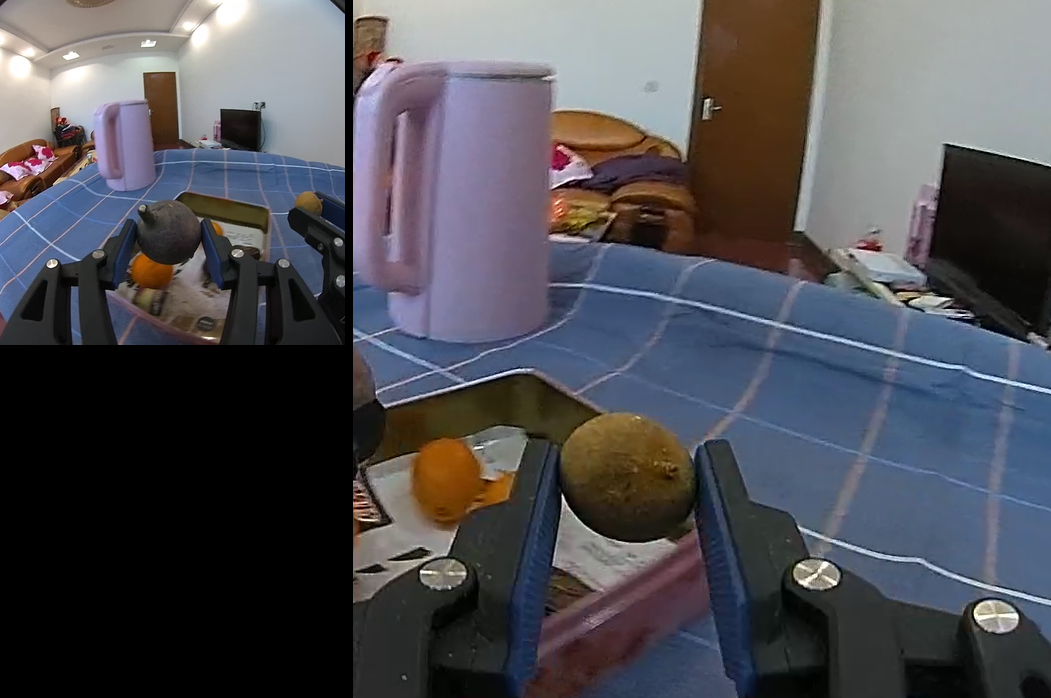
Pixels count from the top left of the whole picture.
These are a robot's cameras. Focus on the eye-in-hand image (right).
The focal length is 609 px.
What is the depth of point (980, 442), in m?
0.34
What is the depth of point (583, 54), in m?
4.09
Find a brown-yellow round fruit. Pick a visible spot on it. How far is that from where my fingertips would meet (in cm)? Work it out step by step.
Where the fingertips would meet: pixel (626, 467), depth ≈ 12.9 cm
Brown-yellow round fruit: pixel (627, 475), depth ≈ 10.8 cm
Forward = object depth − fingertip depth = 10.8 − 12.9 = -2.1 cm
Right of the fingertips ≈ 0.0 cm
Down from the fingertips ≈ -0.4 cm
Straight-line distance = √(forward² + right² + down²) = √((-2.1)² + 0.0² + (-0.4)²) = 2.1 cm
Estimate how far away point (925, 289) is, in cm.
191.1
